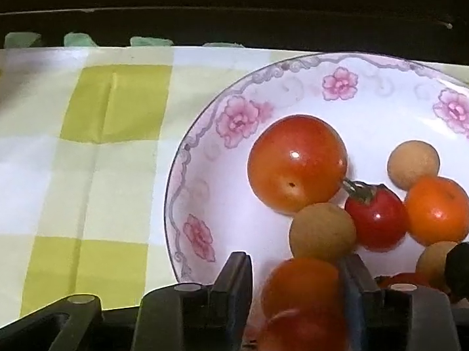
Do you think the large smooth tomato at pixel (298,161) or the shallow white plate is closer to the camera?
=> large smooth tomato
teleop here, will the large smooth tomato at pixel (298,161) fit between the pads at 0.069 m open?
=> yes
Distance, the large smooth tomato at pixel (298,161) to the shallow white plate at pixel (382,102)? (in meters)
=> 0.083
